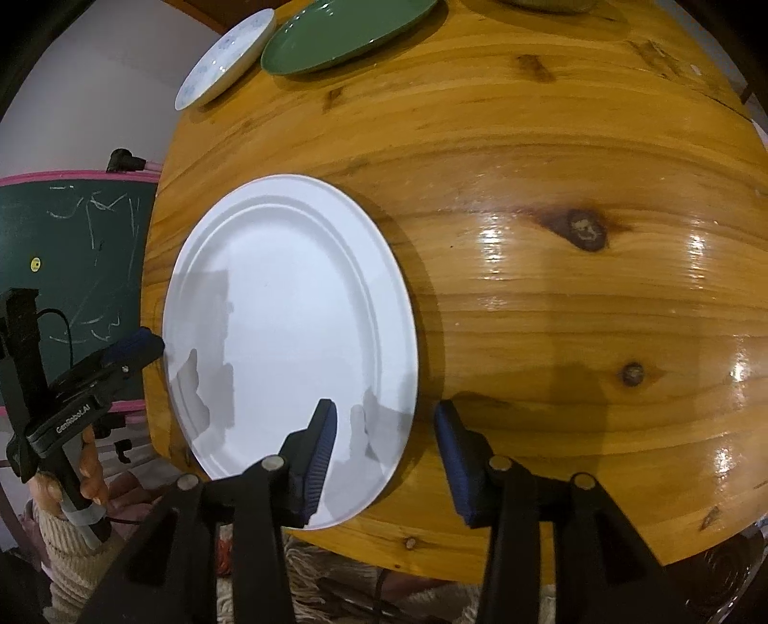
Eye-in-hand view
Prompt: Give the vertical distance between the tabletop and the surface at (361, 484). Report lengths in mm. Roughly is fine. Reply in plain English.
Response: Its height is 20 mm.

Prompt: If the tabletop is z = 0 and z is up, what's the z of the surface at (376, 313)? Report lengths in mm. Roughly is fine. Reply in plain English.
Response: Its height is 20 mm.

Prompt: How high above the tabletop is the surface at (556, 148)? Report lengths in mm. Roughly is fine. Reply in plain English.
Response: It's 0 mm up.

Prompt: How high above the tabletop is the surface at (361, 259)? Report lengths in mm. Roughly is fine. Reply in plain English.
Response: It's 20 mm up.

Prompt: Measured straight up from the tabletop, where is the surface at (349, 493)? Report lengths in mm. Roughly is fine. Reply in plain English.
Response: It's 19 mm up.

